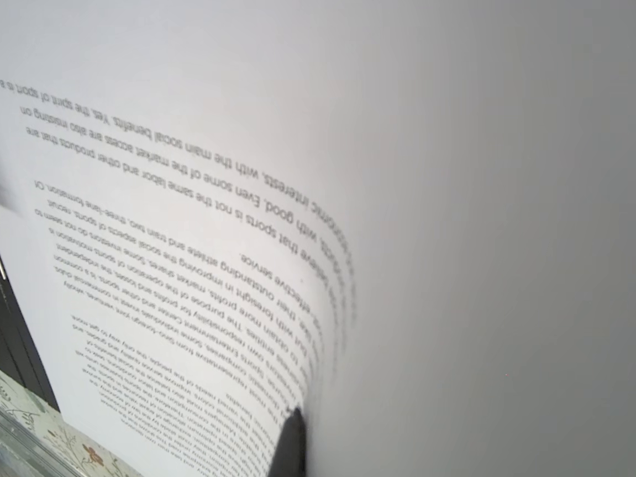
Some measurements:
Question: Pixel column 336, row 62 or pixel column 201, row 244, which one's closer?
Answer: Pixel column 336, row 62.

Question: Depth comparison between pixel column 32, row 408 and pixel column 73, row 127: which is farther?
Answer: Pixel column 32, row 408.

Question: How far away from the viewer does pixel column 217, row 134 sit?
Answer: 8.7 cm.

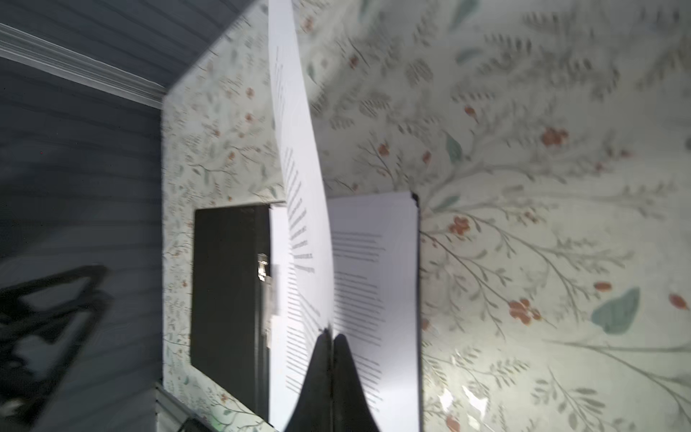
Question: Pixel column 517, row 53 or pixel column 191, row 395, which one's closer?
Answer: Pixel column 517, row 53.

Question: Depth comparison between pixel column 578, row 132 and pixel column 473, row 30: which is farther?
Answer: Pixel column 473, row 30.

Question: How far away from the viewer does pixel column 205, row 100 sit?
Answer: 51.9 cm.

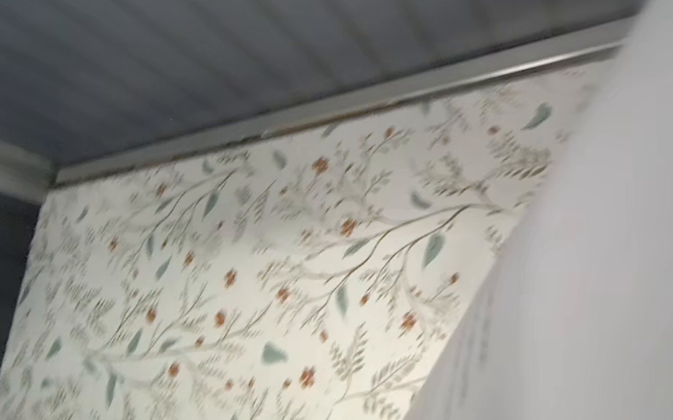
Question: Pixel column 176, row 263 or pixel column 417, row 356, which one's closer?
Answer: Pixel column 417, row 356.

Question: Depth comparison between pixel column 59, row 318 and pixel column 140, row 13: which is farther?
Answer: Pixel column 59, row 318.

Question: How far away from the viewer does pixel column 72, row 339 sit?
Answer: 63.8 cm.

